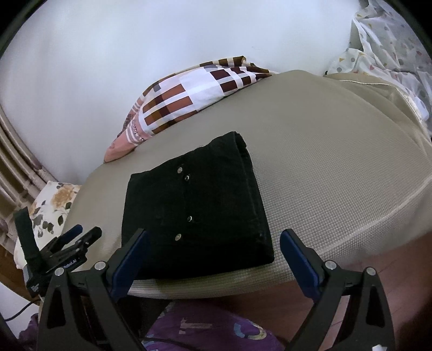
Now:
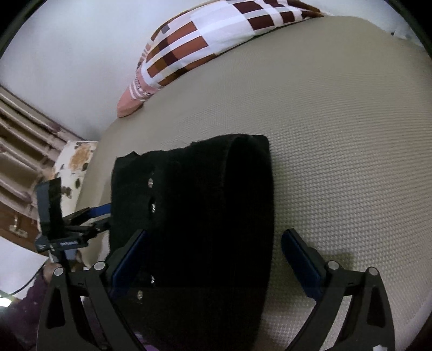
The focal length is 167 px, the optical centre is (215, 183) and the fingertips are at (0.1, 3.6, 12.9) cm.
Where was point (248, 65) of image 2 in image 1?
[222, 117]
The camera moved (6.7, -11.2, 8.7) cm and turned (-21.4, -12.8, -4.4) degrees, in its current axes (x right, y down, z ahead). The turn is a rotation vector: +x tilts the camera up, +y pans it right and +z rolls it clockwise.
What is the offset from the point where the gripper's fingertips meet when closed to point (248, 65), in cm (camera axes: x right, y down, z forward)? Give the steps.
Match in image 1: (222, 117)
Lens distortion: too large to triangulate
Depth ≈ 22.7 cm
Right of the camera ≈ 5.6 cm
Down from the camera ≈ -20.0 cm
From the fingertips = (right, down, depth) - fingertips = (5.6, -20.0, 22.7) - (0.1, 3.6, 12.9) = (5.5, -23.6, 9.8) cm
Between the fingers? no
